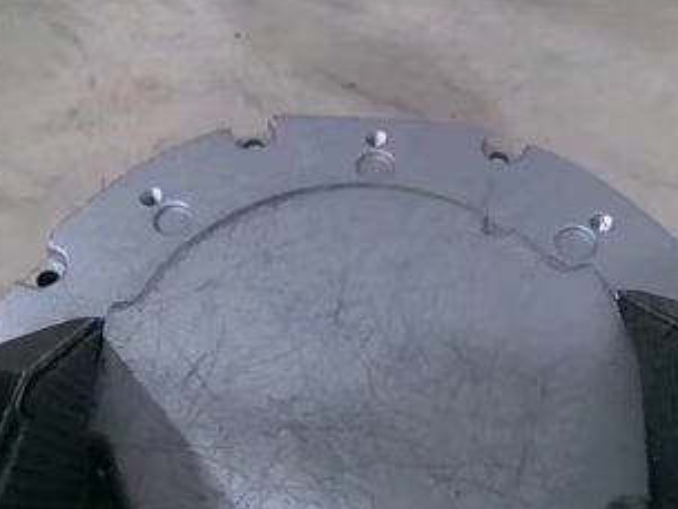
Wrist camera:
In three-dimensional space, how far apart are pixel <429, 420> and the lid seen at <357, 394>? 8 mm
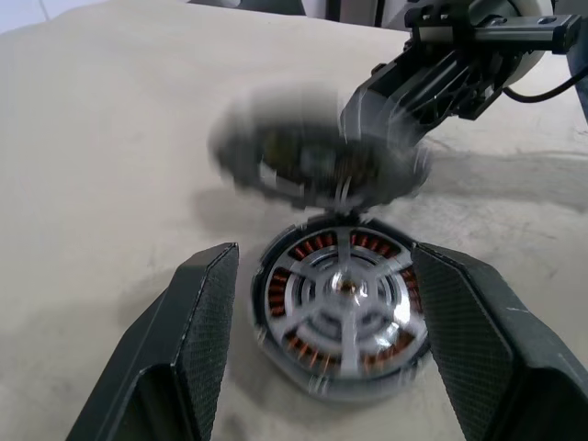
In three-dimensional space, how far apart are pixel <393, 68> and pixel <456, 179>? 120 mm
